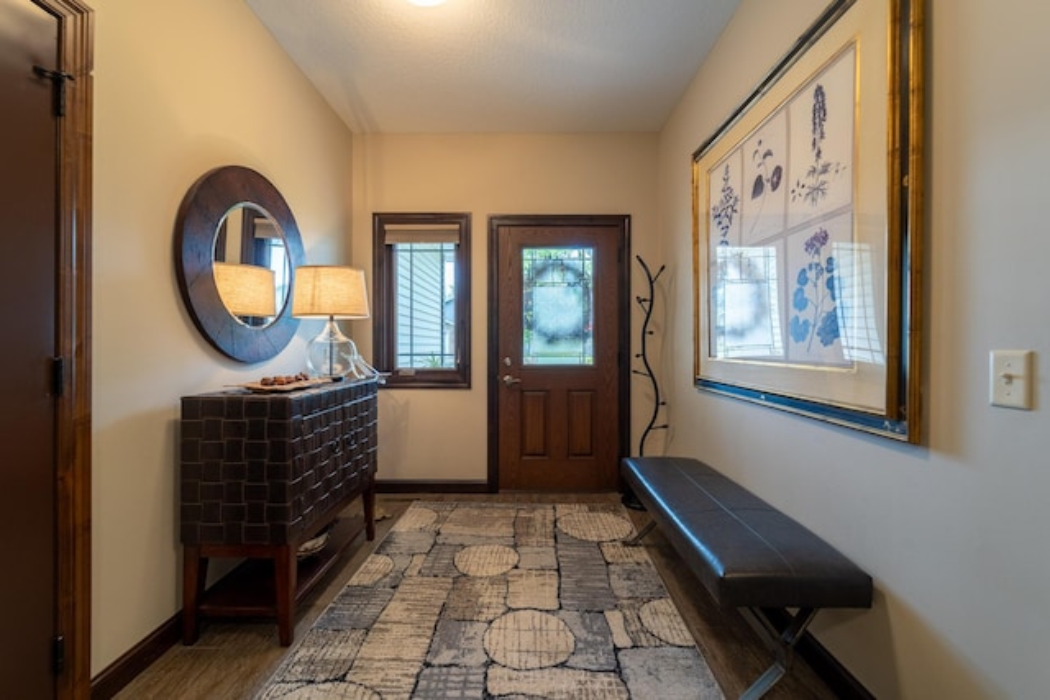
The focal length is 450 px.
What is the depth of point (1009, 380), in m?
0.96
